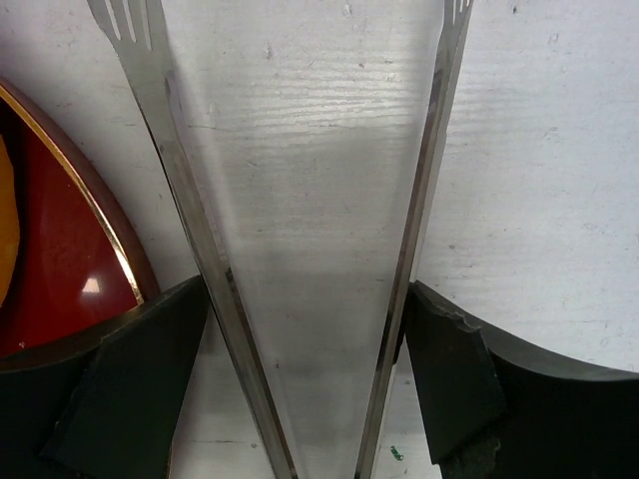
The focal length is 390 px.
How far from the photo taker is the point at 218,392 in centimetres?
16.5

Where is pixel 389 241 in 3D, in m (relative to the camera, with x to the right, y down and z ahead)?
(0.026, -0.001, 0.146)

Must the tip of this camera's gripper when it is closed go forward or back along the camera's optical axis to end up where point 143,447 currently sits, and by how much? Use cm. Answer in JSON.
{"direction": "back", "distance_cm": 5.2}

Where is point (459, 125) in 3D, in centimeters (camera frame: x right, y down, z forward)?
(4.9, -4.2, 13.5)

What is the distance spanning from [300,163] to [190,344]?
0.07 m

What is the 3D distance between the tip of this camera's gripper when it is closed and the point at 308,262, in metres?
0.01

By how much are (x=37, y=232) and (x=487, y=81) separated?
0.573 ft

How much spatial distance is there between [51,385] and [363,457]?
0.14 m

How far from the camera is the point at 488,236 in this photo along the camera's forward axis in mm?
143

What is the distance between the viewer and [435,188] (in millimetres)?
140

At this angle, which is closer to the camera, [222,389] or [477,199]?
[477,199]

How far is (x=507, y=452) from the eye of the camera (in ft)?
0.23

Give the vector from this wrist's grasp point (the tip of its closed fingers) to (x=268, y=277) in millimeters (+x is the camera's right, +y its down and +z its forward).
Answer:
(-14, -4, 2)

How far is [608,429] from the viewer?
0.05 metres

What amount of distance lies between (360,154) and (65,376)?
0.355ft

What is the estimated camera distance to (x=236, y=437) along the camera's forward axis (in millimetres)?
170

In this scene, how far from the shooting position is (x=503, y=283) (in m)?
0.15

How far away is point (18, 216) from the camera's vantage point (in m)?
0.14

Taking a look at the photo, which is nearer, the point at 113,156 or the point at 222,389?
the point at 113,156

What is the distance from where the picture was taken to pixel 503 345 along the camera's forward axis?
0.275 ft

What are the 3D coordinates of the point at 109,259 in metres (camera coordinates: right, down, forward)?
(-0.082, 0.006, 0.151)

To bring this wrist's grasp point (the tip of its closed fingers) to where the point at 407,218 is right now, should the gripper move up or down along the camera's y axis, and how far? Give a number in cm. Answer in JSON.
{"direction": "up", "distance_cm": 2.7}

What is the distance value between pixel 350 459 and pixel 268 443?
0.04 meters
